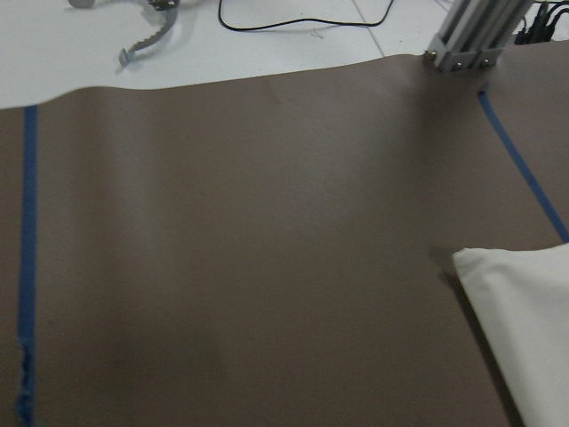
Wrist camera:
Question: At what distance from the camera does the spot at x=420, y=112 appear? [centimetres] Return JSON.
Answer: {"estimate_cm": 38.9}

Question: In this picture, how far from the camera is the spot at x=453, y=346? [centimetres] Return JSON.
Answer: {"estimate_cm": 29.0}

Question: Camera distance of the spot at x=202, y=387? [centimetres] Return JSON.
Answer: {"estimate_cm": 24.3}

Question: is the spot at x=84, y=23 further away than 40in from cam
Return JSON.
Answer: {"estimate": false}

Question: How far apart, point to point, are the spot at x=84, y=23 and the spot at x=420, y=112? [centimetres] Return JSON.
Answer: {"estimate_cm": 39.1}

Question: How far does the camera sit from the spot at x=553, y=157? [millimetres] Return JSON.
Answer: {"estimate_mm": 403}

